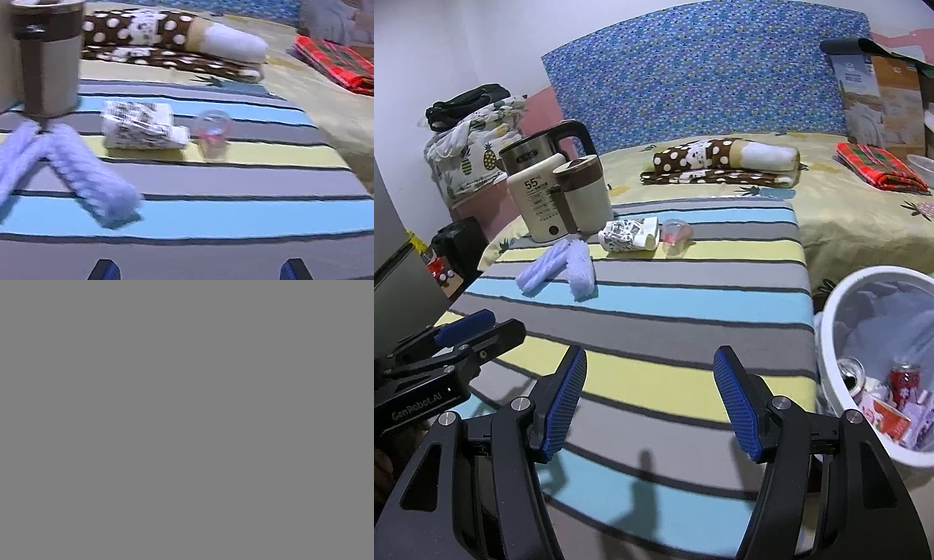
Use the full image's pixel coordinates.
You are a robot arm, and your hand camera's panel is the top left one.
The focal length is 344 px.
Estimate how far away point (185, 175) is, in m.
0.32
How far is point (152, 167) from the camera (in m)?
0.32
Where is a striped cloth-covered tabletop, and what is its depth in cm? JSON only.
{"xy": [169, 267], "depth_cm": 23.2}
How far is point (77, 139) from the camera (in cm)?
28.0
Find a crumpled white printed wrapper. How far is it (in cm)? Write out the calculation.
Position in the image: (143, 132)
Endpoints: (102, 125), (175, 125)
Span in pixels = 175 - 102 = 73 px
Real span: about 6.9 cm
Distance = focal length * real span / span in pixels = 344 * 6.9 / 73 = 32.5 cm
